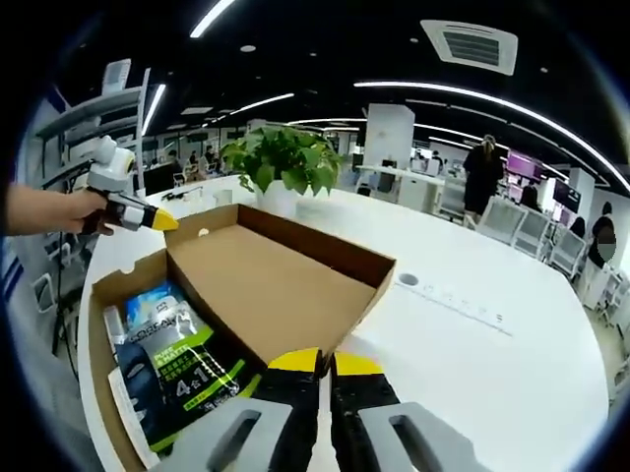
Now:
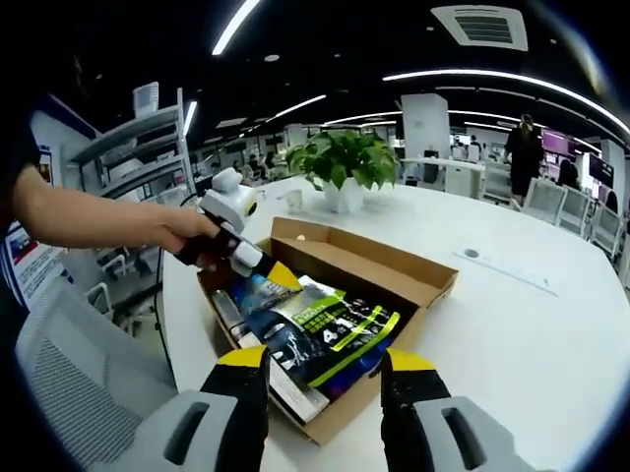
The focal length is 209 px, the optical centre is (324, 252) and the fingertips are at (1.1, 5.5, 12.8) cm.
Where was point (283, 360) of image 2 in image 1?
[137, 408]
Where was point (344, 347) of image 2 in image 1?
[193, 409]
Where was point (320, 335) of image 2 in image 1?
[174, 386]
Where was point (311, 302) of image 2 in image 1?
[176, 339]
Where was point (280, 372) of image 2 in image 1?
[135, 420]
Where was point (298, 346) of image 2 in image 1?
[151, 396]
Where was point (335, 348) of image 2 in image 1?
[185, 407]
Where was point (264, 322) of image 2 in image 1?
[130, 357]
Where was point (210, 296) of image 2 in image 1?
[101, 312]
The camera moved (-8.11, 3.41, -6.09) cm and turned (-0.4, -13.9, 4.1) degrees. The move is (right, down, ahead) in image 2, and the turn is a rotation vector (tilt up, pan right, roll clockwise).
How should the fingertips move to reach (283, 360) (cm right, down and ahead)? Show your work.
Same point in image 1: (137, 408)
Lens distortion: too large to triangulate
Estimated depth ≈ 17.1 cm
Right of the camera ≈ -3.8 cm
Down from the camera ≈ 9.9 cm
Offset = (right, down, depth) - fingertips = (-3.8, 9.9, 17.1) - (1.1, 5.5, 12.8) = (-4.9, 4.4, 4.3) cm
If I closed now, would that point be between the fingertips? no
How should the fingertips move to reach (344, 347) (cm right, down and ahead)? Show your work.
Same point in image 1: (193, 409)
Lens distortion: too large to triangulate
Estimated depth ≈ 18.0 cm
Right of the camera ≈ 1.8 cm
Down from the camera ≈ 8.9 cm
Offset = (right, down, depth) - fingertips = (1.8, 8.9, 18.0) - (1.1, 5.5, 12.8) = (0.7, 3.4, 5.2) cm
If I closed now, would that point be between the fingertips? no
